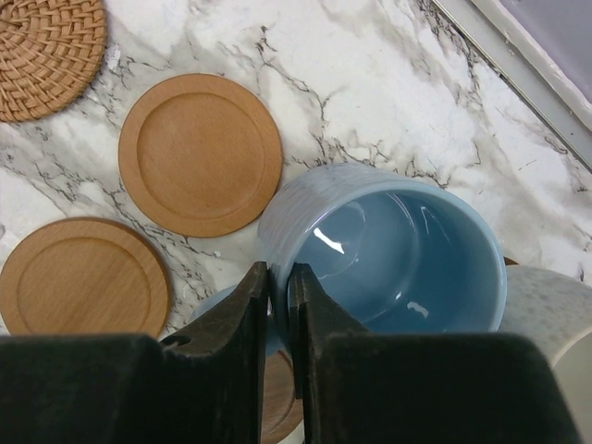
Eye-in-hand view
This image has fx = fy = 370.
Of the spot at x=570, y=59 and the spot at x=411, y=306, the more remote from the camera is the spot at x=570, y=59.
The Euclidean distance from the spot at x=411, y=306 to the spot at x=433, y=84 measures 14 centimetres.
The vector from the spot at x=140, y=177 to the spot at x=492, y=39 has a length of 23 centimetres.
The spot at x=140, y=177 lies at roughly 20 centimetres from the camera.
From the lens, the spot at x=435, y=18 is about 22 centimetres away.
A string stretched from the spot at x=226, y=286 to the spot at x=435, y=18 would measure 21 centimetres.
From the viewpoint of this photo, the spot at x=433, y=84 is 23 centimetres away.
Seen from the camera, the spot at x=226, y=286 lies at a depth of 22 centimetres.
